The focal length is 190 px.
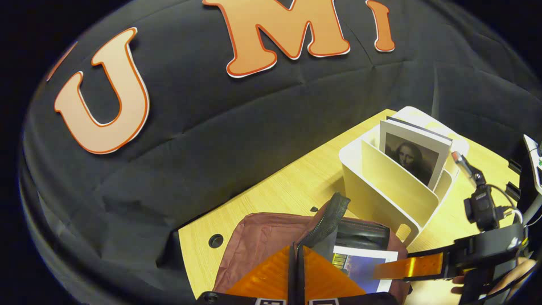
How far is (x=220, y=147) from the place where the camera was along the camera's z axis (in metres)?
0.469

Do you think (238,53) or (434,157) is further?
(238,53)

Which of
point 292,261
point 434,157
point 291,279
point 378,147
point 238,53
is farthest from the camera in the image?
point 378,147

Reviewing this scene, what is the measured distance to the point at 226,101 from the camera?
0.406 m

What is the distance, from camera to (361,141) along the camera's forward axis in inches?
15.17

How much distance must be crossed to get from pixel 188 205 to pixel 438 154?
0.667 meters

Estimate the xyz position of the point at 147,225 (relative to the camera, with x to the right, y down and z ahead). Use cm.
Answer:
(-41.4, 24.7, 45.0)

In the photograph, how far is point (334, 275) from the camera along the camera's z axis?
7.8cm

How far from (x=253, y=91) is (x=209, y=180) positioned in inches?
12.01

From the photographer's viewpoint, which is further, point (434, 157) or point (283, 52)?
point (283, 52)

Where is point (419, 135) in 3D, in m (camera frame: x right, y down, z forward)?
(0.274, -0.049, 0.258)

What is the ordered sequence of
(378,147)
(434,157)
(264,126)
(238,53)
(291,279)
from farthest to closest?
(264,126) > (378,147) > (238,53) > (434,157) > (291,279)

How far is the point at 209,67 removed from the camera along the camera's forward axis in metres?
0.338

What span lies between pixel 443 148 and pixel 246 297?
1.194ft

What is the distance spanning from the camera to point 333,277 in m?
0.076

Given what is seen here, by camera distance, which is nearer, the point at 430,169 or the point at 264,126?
the point at 430,169

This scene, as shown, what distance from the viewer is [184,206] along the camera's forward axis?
0.513m

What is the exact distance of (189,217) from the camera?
0.549 m

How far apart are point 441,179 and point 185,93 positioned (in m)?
0.607

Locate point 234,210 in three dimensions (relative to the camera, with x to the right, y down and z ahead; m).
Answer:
(-0.124, 0.213, 0.560)

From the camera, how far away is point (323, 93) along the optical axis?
20.90 inches

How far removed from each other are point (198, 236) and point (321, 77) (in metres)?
0.682

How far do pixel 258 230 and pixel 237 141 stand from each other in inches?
10.44
